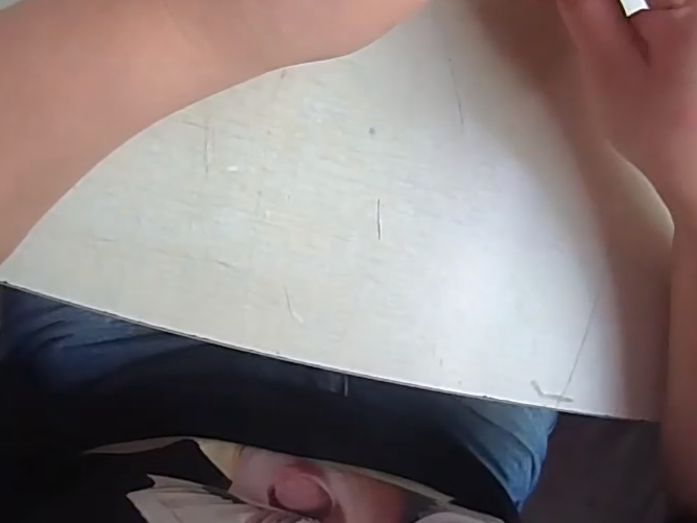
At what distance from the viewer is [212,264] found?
9.47 inches

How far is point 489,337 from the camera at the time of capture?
266mm

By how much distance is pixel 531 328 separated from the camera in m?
0.270

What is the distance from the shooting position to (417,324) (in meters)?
0.259

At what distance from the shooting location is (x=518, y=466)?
46.4cm

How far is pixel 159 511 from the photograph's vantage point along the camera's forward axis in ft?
0.658

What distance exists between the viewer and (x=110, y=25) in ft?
0.524

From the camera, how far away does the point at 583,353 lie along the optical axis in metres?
0.277

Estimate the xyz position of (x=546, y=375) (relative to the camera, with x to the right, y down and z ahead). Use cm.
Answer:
(8.7, 5.2, 27.5)

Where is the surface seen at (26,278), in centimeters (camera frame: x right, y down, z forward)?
(-12.5, 0.8, 22.9)

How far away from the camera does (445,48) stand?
24.1 cm

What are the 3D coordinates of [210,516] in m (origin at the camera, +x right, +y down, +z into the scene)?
(-0.048, 0.086, 0.202)
